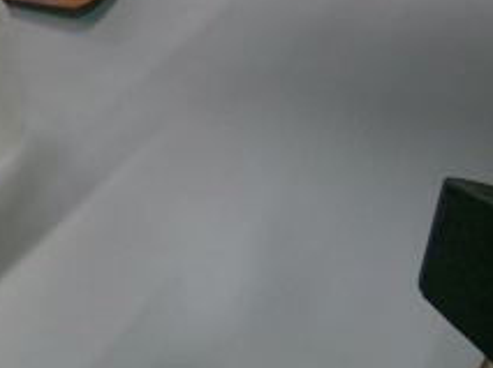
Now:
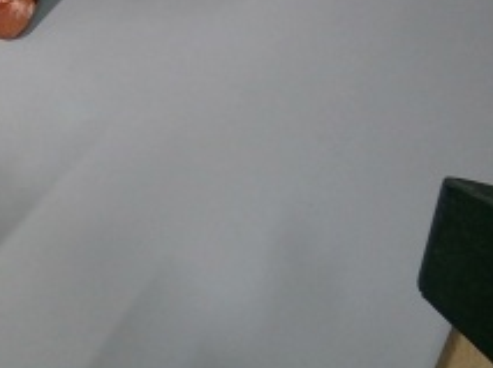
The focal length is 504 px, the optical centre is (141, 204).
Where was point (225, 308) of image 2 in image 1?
[271, 305]
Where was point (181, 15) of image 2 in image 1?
[242, 21]
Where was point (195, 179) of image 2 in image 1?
[248, 180]
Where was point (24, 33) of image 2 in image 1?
[88, 23]
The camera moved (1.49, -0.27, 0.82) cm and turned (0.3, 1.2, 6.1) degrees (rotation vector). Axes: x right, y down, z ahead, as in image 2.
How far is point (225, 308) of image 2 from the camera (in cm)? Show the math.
Same point in image 1: (271, 305)
Lens distortion: small
With the camera's turn undone = (271, 305) rotated by (-0.3, -1.2, -6.1) degrees = (270, 293)
Parallax in x = 270 − 225 = 45 px
Pixels from centre = 270 − 141 = 129 px
Depth = (focal length × move right − pixels from centre × move ahead) ÷ parallax = (504 × 1.49 − 129 × 0.82) ÷ 45 = (750.96 − 105.78) ÷ 45 = 645.18 ÷ 45 = 14.3 cm
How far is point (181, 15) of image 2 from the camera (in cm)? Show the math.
Same point in image 1: (242, 21)
Lens distortion: small
With the camera's turn undone = (242, 21) rotated by (-0.3, -1.2, -6.1) degrees = (211, 16)
Parallax in x = 211 − 181 = 30 px
Pixels from centre = 211 − 141 = 70 px
Depth = (focal length × move right − pixels from centre × move ahead) ÷ parallax = (504 × 1.49 − 70 × 0.82) ÷ 30 = (750.96 − 57.4) ÷ 30 = 693.56 ÷ 30 = 23.1 cm
